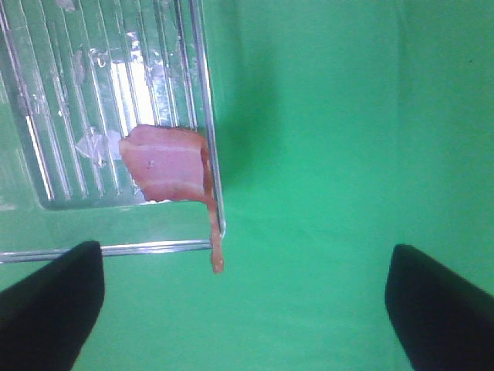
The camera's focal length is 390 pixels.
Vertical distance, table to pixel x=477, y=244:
0.000 m.
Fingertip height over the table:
0.139 m.
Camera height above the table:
0.243 m.
